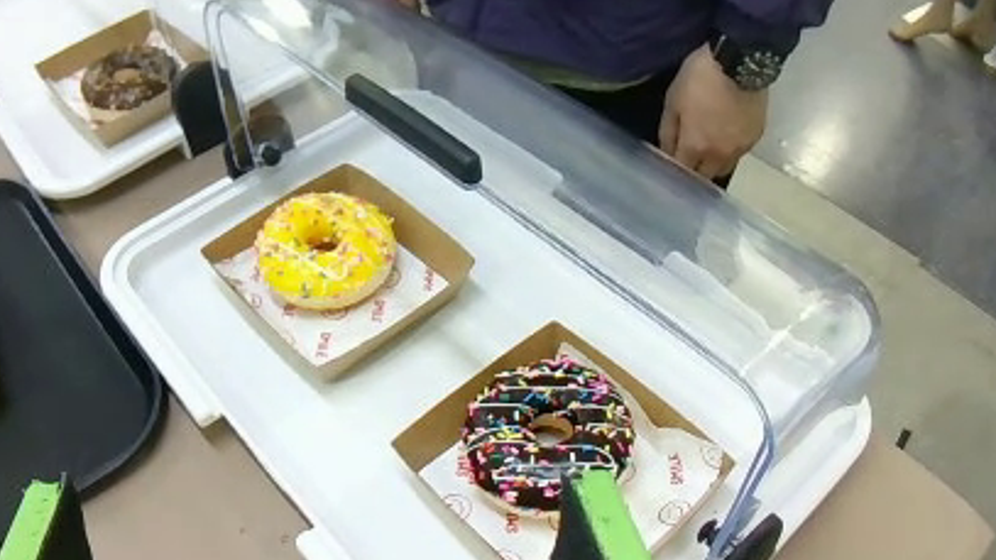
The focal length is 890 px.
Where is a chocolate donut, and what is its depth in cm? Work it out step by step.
Position in the image: (564, 399)
Edge pixels: (472, 471), (617, 394)
Size in the image = √((617 − 472)² + (471 − 394)²) = 164 px
True size ≈ 9.0 cm
Depth = focal length × true size ÷ size in the image = 890 × 9.0 ÷ 164 = 48.8 cm
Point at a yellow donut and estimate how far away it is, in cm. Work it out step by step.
Position in the image: (324, 245)
Edge pixels: (258, 251), (395, 251)
Size in the image = 395 − 258 = 137 px
True size ≈ 9.1 cm
Depth = focal length × true size ÷ size in the image = 890 × 9.1 ÷ 137 = 59.1 cm
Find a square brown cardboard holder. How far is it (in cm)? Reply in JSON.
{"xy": [417, 233], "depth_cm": 60.0}
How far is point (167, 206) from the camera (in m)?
0.689
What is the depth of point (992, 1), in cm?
175.1
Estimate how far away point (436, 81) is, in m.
0.475
